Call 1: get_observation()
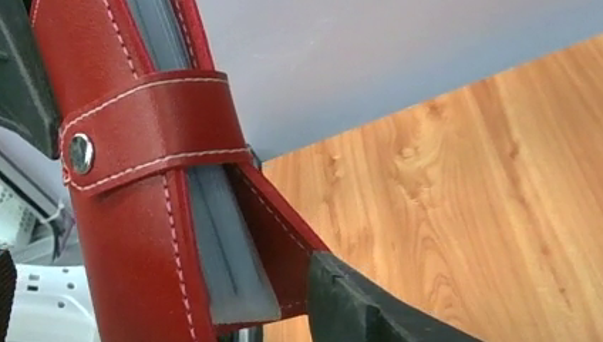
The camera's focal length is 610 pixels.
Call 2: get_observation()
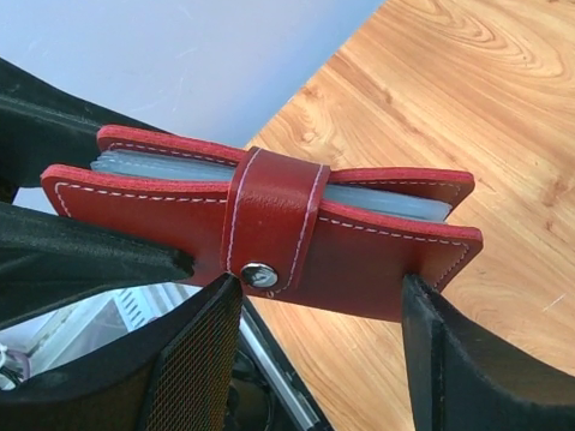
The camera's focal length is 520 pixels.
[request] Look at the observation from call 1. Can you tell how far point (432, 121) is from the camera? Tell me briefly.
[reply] The z-distance from the camera to point (432, 121) is 67.0 cm.
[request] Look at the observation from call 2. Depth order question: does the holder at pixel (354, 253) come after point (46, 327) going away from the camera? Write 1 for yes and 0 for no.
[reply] 0
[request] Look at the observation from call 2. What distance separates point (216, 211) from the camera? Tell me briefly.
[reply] The z-distance from the camera to point (216, 211) is 12.5 cm.
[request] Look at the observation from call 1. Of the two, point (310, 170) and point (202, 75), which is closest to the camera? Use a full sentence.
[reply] Point (310, 170) and point (202, 75) differ in depth, and the closer of them is point (202, 75).
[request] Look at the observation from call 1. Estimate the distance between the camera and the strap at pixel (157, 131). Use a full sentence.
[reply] From where the picture was taken, the strap at pixel (157, 131) is about 12.8 cm away.
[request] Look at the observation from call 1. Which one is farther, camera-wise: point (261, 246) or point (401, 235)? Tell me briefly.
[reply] For point (261, 246) versus point (401, 235), the deeper object is point (401, 235).
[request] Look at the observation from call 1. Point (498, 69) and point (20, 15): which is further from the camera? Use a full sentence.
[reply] When point (498, 69) and point (20, 15) are compared by camera distance, the farther is point (498, 69).
